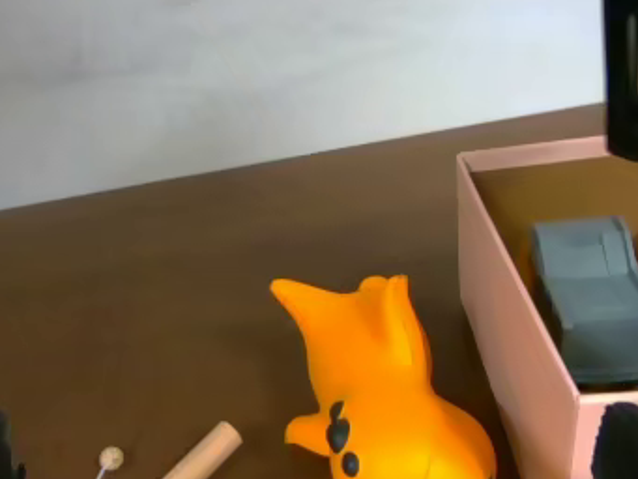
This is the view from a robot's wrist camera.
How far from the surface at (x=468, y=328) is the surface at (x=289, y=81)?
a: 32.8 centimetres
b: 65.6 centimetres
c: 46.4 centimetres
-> a
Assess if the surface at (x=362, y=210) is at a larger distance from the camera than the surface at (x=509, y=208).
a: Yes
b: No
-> a
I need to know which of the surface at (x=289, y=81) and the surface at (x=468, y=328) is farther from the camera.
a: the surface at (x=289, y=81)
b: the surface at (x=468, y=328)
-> a
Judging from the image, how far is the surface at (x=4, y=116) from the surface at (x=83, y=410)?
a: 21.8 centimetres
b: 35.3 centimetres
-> b
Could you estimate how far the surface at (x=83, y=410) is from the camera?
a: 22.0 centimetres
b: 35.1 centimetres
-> b
